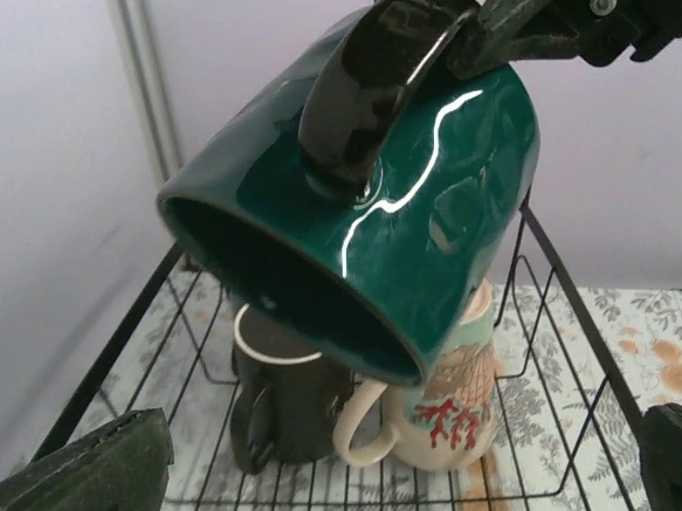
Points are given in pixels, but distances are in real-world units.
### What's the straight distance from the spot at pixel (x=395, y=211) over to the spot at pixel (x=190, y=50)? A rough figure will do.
55 centimetres

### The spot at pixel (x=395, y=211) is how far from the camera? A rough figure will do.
11 centimetres

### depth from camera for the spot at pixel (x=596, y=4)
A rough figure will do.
14 centimetres

